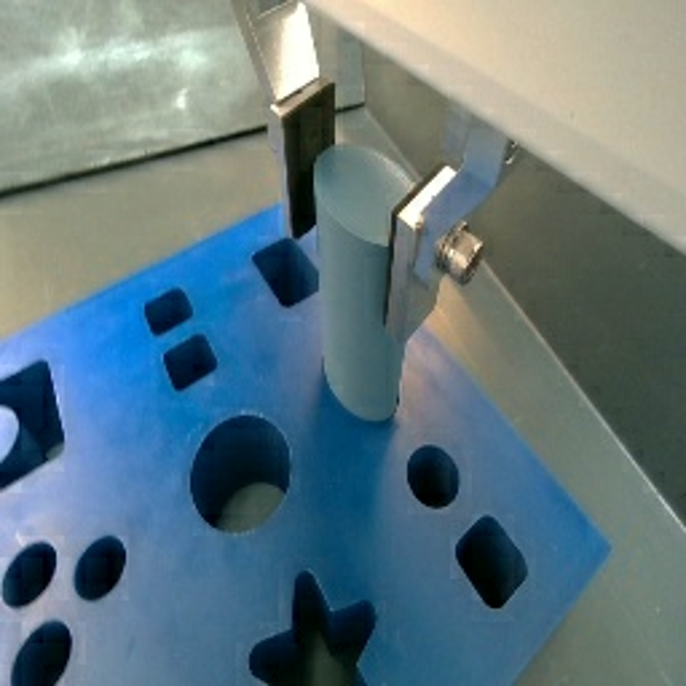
Question: Please tell me the depth of the spot at pixel 76,146 as seen from the camera.
Answer: 37.7 cm.

Question: Please tell me the depth of the spot at pixel 36,336 as seen from the camera.
Answer: 21.9 cm.

Question: Please tell me the depth of the spot at pixel 411,556 as seen from the camera.
Answer: 16.4 cm.

Question: Please tell me the depth of the spot at pixel 46,253 as seen from the camera.
Answer: 32.7 cm.

Question: Please tell me the depth of the spot at pixel 371,416 as seen from the camera.
Answer: 19.1 cm.

Question: Please tell me the depth of the spot at pixel 121,226 as seen from the camera.
Answer: 34.6 cm.

Question: Estimate the distance between the camera and the spot at pixel 170,223.
Answer: 34.9 cm.

